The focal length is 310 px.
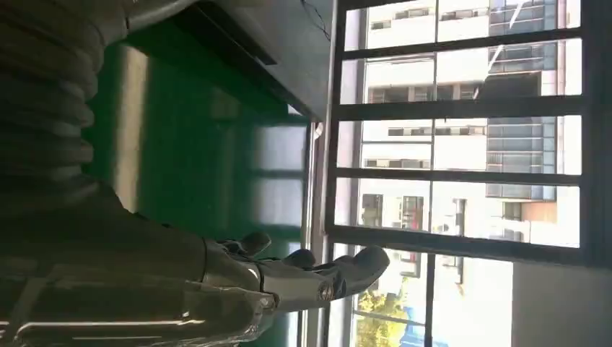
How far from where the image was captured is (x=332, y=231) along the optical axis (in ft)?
9.55

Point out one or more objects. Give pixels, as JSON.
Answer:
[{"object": "grey ribbed cover", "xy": [44, 108]}]

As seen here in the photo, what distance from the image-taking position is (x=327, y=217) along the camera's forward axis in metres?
2.91
